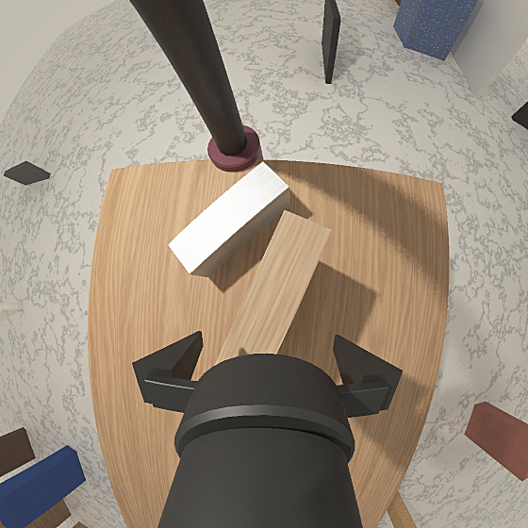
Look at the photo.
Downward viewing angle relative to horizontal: 82°
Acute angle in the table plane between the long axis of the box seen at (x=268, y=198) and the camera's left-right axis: 41°
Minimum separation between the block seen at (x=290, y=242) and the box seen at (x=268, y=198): 0.043 m
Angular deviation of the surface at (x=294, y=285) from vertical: 90°
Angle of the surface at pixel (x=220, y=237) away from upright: 89°
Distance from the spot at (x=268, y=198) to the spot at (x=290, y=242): 0.122 m
